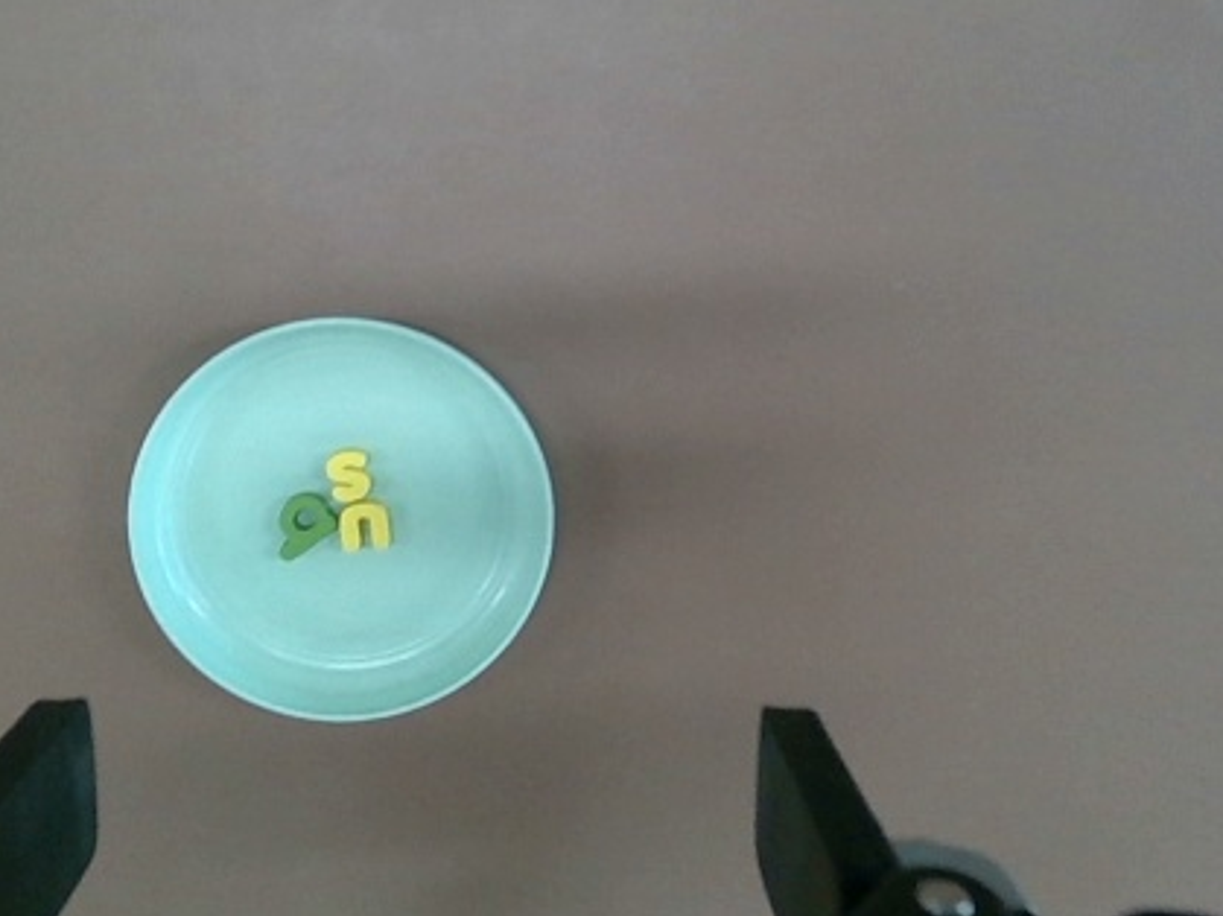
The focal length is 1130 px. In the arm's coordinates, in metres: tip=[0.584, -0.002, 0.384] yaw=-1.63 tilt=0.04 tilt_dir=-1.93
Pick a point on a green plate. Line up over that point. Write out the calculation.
Green plate: at (229, 599)
Spot straight below the gripper: (449, 354)
Gap right in the picture ≈ -0.110 m
Gap up in the picture ≈ -0.122 m
Picture right, in the arm's axes = (cos(yaw), sin(yaw)) = (cos(-1.63), sin(-1.63)) = (-0.059, -0.998)
Picture up, in the arm's axes = (-sin(yaw), cos(yaw)) = (0.998, -0.059)
Move = gap right · picture right + gap up · picture up = -0.110 · (-0.059, -0.998) + (-0.122) · (0.998, -0.059) = (-0.115, 0.117) m
Goal = tip + move = (0.584, -0.002) + (-0.115, 0.117) = (0.469, 0.115) m
Distance to move = √((-0.115)² + 0.117²) = 0.164 m
Lined up before moving (within 0.02 m)? 0.164 ≥ 0.02, so no
